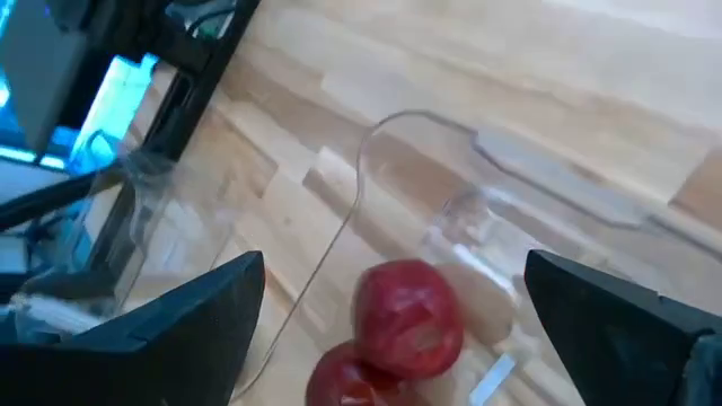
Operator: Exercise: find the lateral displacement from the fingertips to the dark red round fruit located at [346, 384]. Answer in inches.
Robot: 0.9in left
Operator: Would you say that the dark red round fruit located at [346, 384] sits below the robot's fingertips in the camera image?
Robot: yes
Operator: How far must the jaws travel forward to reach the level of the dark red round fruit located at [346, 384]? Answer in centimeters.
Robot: 6.7cm
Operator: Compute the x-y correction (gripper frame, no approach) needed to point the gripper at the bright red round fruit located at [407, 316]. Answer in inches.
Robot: 0.4in right and 2.5in down
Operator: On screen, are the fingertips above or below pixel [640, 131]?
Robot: below
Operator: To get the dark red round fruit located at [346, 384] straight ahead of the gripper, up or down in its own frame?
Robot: down
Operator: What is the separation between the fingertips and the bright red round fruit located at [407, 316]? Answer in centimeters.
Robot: 8.8cm
